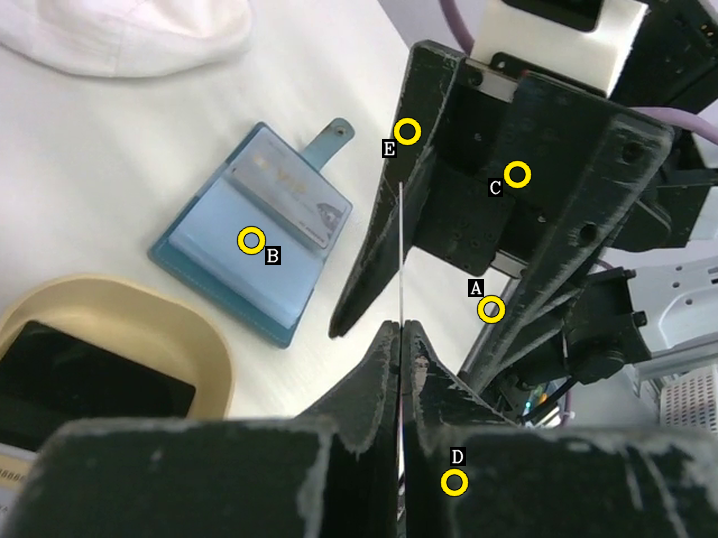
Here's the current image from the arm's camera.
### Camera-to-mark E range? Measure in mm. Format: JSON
{"result_mm": 194}

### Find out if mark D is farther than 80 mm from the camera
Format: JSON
{"result": false}

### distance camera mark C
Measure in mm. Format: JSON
{"result_mm": 198}

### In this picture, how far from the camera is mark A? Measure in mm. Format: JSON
{"result_mm": 526}

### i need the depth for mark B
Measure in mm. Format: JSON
{"result_mm": 337}

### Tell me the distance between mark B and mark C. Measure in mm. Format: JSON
{"result_mm": 197}

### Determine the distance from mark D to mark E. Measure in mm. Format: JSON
{"result_mm": 177}

